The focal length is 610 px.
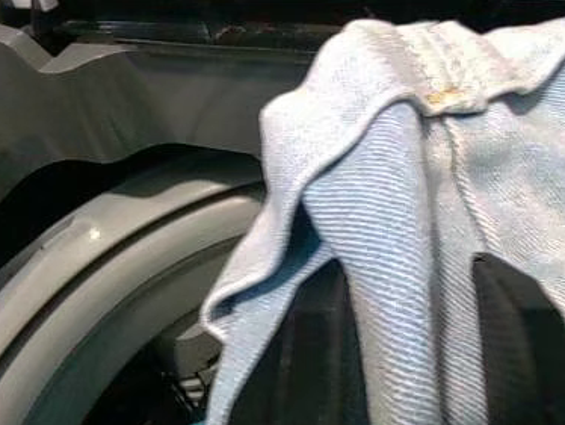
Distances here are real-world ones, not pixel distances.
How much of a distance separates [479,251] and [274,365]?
2.18 inches

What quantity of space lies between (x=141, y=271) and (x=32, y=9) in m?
0.174

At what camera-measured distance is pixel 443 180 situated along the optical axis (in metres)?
0.122

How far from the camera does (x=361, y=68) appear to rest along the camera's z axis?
118 millimetres

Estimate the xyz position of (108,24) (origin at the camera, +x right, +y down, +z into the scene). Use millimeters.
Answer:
(-91, -99, 327)

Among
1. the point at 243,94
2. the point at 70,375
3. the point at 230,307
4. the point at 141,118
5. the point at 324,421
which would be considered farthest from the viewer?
the point at 70,375

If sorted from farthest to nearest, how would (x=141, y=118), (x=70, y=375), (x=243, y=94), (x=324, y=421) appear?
(x=70, y=375), (x=141, y=118), (x=243, y=94), (x=324, y=421)

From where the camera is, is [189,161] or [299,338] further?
[189,161]

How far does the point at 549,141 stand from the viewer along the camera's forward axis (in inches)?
5.12

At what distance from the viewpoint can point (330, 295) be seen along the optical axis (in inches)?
3.61

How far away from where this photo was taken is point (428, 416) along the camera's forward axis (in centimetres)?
9.1

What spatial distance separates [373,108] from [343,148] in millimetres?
10

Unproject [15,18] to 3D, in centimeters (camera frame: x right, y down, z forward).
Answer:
(-14.4, -10.5, 34.2)

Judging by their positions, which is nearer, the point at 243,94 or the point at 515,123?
the point at 515,123

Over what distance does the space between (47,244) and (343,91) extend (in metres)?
0.338

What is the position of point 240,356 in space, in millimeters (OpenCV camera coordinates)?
(-7, 24, 106)

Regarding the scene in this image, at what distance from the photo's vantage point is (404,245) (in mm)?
97

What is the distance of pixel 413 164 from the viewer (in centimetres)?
10.4

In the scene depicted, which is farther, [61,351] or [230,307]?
[61,351]

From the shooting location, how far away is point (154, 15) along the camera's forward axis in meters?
0.312

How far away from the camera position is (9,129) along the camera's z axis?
0.357m

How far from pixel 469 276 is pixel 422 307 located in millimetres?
25

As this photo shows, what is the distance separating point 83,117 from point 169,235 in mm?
104
